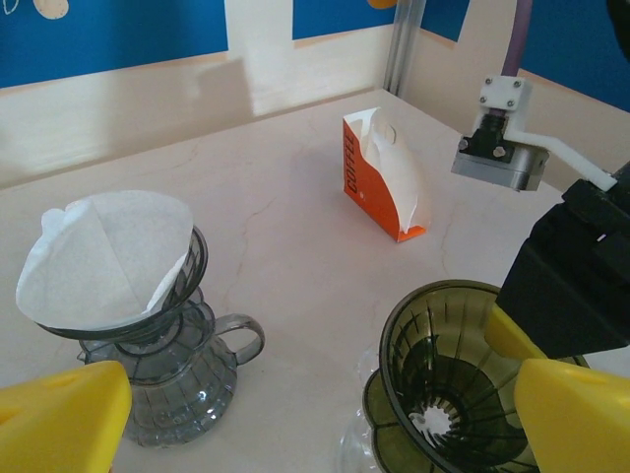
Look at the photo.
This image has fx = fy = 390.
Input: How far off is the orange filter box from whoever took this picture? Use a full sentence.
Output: Seen from the camera, the orange filter box lies at a depth of 48.3 cm.
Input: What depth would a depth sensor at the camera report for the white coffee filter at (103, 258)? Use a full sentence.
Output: The camera is separated from the white coffee filter at (103, 258) by 26.0 cm.
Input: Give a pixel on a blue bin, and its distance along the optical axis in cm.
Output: I can't answer that: there isn't a blue bin in the photo.
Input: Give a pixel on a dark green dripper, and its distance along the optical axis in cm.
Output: (455, 367), 24.0 cm
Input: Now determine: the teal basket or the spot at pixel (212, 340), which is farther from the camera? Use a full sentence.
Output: This image doesn't seem to have a teal basket in it.
